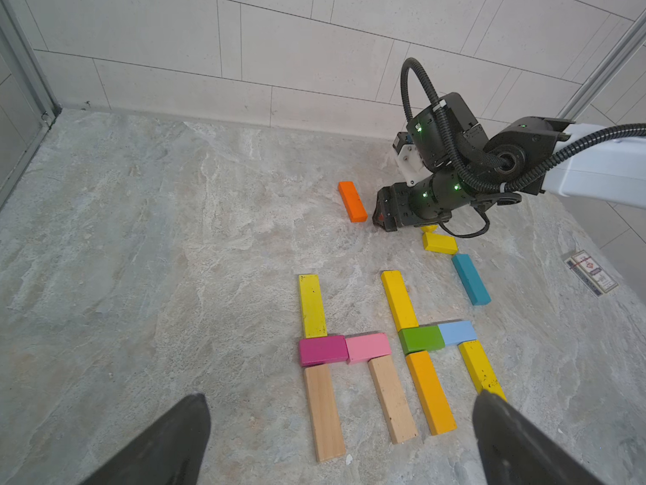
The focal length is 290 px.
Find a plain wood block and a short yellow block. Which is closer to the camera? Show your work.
Plain wood block: pixel (330, 446), depth ≈ 30.2 cm
Short yellow block: pixel (398, 299), depth ≈ 42.5 cm
Depths: 30.2 < 42.5
Closer: plain wood block
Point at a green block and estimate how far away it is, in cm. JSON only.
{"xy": [421, 338], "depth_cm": 39.9}
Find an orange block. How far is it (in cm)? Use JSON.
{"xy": [347, 190], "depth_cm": 53.5}
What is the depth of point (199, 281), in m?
0.374
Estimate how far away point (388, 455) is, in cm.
31.6
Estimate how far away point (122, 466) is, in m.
0.061
